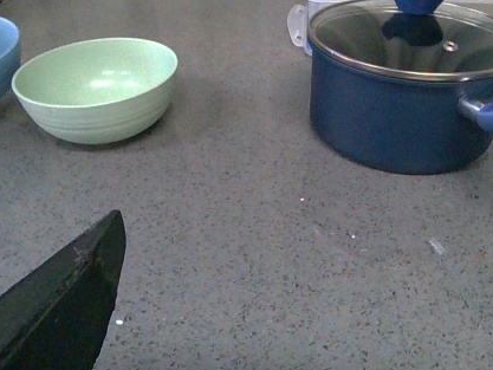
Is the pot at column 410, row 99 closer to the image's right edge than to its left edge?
yes
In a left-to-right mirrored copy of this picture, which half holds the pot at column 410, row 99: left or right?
left
